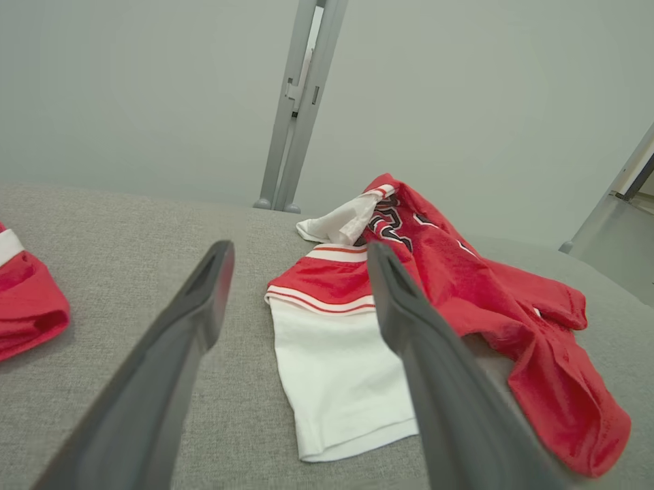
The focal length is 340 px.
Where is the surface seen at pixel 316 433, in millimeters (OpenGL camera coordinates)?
(-6, -110, -195)

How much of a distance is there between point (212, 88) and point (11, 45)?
0.336 meters

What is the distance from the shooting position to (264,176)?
0.728 metres

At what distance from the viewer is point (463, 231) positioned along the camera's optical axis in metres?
0.978

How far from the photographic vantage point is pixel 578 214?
1078 mm

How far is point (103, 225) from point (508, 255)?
551 millimetres

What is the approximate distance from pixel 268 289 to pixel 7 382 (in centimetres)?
17.4

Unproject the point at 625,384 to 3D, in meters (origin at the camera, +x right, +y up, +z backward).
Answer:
(0.285, -0.134, -0.338)

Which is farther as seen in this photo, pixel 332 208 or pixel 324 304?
pixel 332 208

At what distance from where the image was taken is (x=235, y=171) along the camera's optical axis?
27.63 inches

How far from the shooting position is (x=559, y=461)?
0.780ft

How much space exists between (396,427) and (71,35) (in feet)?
2.339

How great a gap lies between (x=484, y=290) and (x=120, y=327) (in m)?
0.301

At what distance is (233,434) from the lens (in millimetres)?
184

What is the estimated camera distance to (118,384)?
0.059 metres

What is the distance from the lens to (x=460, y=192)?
0.896 meters

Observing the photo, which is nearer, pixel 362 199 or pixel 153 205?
pixel 362 199

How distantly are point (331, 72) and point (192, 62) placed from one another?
26.2cm

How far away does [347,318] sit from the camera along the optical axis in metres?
0.254

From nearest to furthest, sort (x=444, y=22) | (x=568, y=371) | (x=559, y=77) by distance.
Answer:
1. (x=568, y=371)
2. (x=444, y=22)
3. (x=559, y=77)

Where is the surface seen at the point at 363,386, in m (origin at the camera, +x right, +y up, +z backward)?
(0.024, -0.094, -0.228)

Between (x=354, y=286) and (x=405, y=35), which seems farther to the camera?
(x=405, y=35)

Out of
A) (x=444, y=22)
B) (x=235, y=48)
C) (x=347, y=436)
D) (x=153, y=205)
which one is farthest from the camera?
(x=444, y=22)
